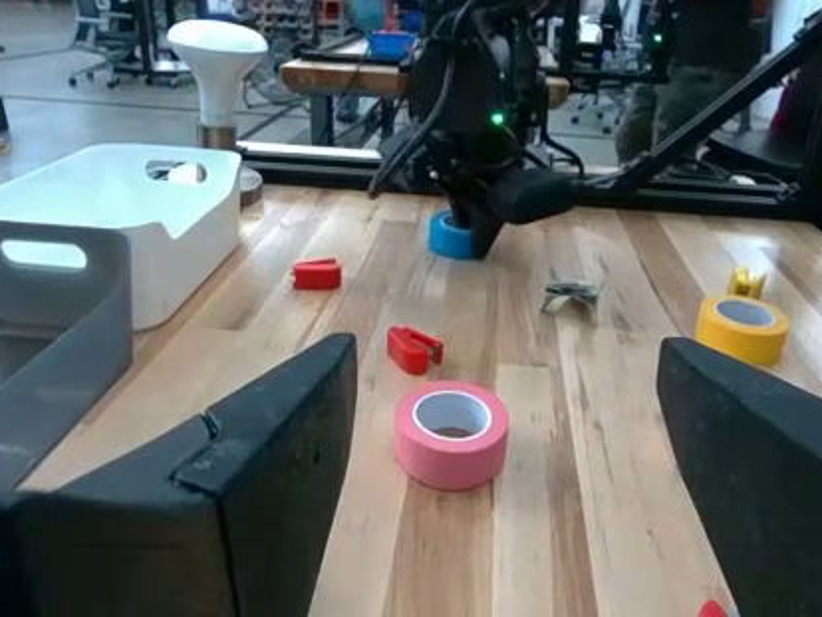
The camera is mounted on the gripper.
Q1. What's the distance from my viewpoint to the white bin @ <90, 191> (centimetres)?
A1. 53.5

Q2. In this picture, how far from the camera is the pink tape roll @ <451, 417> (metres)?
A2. 0.347

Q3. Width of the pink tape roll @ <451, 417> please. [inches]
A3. 2.2

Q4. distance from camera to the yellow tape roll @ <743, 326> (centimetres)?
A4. 44.3

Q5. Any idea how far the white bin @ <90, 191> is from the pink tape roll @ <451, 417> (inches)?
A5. 15.2

